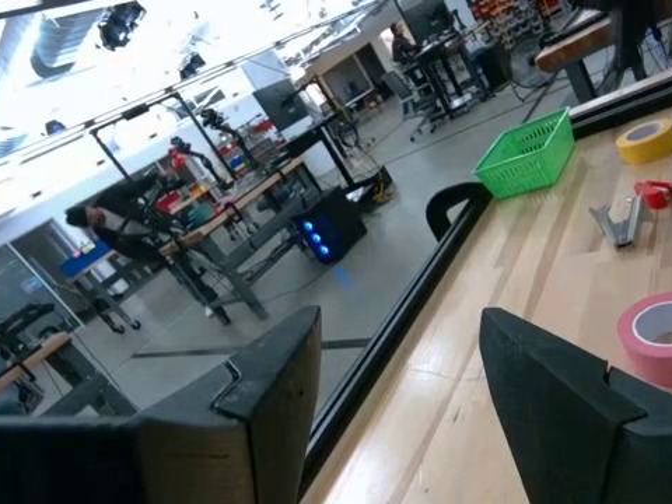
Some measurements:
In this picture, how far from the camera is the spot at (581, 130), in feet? 2.1
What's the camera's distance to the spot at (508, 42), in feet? 12.8
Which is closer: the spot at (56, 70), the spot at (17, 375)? spot at (17, 375)
